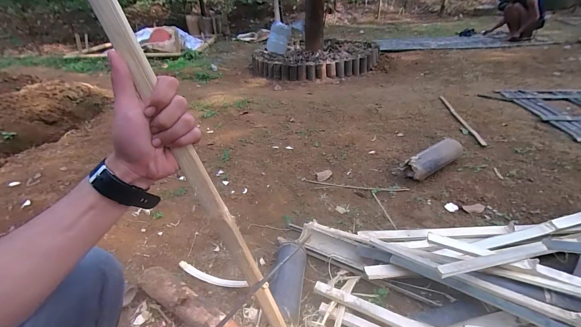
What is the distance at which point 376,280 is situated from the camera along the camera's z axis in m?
0.77

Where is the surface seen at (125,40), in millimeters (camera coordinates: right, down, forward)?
(-159, -119, 261)

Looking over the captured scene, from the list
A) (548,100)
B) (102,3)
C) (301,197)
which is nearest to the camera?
(102,3)

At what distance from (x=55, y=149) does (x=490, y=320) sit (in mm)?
2090

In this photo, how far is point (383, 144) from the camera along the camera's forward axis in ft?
4.84

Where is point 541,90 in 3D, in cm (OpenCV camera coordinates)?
(191.6, -55.8, 206.9)

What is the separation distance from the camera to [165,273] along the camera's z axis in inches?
29.55

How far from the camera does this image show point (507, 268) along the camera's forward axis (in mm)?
679

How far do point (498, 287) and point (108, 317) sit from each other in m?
0.81

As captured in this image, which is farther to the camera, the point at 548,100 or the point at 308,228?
the point at 548,100

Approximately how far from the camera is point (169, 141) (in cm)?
29.1

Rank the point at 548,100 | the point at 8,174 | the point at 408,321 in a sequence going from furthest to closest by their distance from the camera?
the point at 548,100 > the point at 8,174 > the point at 408,321

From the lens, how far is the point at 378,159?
1.37 meters

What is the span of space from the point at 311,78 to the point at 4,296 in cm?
266.2

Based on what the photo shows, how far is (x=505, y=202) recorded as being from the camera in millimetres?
1065

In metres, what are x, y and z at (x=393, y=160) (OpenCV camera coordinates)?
(0.511, -0.013, 1.342)

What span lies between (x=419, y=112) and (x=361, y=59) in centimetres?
106.6

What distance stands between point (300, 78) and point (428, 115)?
132.4 centimetres

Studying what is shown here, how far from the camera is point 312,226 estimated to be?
936 mm

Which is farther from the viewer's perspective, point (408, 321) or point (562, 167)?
point (562, 167)

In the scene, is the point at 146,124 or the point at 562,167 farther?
the point at 562,167

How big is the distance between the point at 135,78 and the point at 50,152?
68.88 inches

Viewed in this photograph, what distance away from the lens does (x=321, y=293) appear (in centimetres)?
71.8
